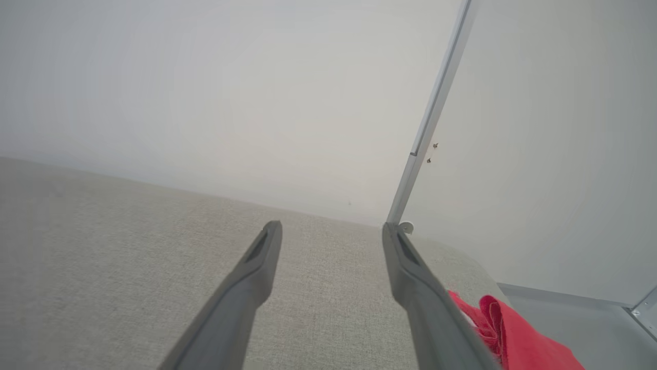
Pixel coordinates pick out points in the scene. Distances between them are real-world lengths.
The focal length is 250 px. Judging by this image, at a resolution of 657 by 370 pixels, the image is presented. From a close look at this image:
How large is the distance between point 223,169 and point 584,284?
1.169 meters

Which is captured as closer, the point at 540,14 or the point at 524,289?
the point at 540,14

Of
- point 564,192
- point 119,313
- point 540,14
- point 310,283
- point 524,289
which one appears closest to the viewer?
point 119,313

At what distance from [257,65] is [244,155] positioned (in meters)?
0.186

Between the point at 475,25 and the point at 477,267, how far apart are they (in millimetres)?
469

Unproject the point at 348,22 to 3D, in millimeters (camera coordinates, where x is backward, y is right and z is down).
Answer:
(-444, 36, -285)

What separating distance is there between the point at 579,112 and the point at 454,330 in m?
0.807

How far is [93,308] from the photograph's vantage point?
0.224 meters

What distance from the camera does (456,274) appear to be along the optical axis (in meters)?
0.385

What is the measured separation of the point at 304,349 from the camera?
23.2 cm

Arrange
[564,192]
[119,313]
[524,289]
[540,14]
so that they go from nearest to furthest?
[119,313] < [540,14] < [564,192] < [524,289]

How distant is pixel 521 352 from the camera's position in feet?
0.757

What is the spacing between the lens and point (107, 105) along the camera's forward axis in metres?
0.508

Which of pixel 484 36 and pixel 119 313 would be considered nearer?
pixel 119 313

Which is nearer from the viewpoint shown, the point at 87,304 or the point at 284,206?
the point at 87,304

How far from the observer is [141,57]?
46.7 centimetres

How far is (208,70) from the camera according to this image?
479mm

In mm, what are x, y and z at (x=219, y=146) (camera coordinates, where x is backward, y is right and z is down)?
(-545, -230, -82)

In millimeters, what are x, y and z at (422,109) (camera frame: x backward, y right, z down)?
(-520, 193, -153)

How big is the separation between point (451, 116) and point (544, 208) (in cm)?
39.8

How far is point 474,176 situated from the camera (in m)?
0.656

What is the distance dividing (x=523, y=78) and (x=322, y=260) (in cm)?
60.0

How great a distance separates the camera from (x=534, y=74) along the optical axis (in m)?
0.553
